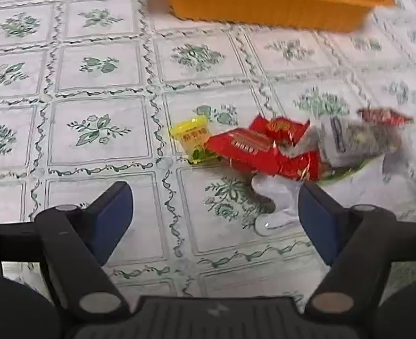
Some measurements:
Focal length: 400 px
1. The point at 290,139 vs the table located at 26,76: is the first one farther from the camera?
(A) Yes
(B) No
B
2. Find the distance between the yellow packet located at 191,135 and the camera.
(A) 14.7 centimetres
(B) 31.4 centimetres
B
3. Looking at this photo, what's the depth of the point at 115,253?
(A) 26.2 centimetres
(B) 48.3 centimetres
A
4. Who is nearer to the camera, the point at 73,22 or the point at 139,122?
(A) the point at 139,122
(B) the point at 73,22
A
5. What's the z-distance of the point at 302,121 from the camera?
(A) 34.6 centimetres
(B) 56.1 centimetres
A
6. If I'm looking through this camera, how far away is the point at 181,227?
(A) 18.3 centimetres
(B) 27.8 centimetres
B
